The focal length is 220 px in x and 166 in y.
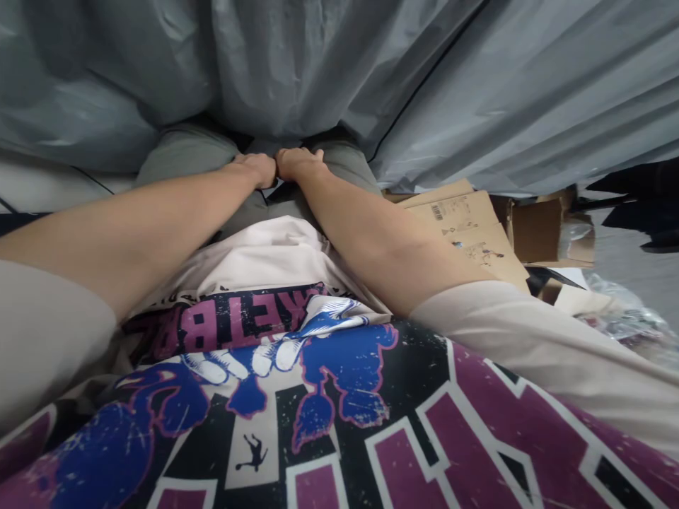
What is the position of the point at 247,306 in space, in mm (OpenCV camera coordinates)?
(-77, 58, 179)

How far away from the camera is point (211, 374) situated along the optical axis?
128 mm

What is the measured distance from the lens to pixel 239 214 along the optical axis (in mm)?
283

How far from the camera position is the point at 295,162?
358 millimetres

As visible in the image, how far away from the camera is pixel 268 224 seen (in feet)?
0.767

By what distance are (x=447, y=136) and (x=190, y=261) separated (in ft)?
1.782

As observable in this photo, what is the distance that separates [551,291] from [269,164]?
51.91 inches

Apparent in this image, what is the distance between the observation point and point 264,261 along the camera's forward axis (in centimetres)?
20.1

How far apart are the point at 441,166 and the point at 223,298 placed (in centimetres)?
65.4

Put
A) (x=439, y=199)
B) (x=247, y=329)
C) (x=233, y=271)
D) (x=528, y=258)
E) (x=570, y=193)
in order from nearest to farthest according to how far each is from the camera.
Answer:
(x=247, y=329) → (x=233, y=271) → (x=439, y=199) → (x=528, y=258) → (x=570, y=193)

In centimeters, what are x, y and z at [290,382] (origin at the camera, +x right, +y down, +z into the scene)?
(-2.8, 9.4, 12.2)

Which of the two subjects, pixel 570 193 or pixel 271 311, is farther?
pixel 570 193

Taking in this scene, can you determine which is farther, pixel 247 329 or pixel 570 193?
pixel 570 193

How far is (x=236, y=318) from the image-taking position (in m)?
0.171

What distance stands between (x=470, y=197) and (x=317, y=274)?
748 mm

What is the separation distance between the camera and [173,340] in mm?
149

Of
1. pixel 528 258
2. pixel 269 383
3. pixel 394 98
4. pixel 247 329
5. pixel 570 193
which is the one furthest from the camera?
pixel 570 193

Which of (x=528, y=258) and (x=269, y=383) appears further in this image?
(x=528, y=258)

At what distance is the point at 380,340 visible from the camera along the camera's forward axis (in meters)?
0.130

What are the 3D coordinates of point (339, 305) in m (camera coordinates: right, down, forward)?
(0.000, 0.047, 0.156)

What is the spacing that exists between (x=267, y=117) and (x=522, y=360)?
0.535 m

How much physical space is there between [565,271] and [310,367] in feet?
5.470

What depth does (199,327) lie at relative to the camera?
0.155 meters
